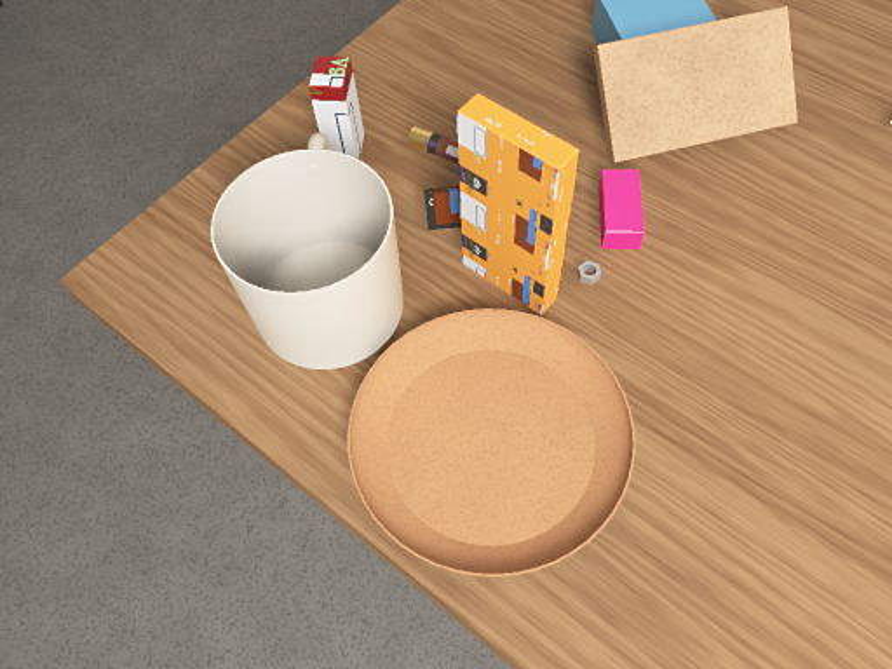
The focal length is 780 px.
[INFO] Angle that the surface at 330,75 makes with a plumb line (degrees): 90
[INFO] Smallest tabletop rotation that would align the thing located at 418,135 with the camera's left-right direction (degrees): 27
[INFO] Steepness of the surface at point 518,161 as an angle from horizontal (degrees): 90
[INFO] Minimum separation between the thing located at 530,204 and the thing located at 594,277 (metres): 0.019
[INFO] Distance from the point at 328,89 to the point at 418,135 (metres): 0.079
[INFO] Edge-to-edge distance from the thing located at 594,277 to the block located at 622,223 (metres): 0.017
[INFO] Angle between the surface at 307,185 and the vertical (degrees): 1
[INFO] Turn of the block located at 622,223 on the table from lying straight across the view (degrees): 87
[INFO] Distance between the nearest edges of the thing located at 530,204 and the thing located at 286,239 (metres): 0.040
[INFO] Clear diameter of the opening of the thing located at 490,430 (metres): 0.153
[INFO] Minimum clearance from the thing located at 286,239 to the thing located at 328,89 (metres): 0.028
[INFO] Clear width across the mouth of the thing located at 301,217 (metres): 0.096
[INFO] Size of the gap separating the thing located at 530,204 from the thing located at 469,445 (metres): 0.013
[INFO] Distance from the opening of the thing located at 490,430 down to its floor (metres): 0.016
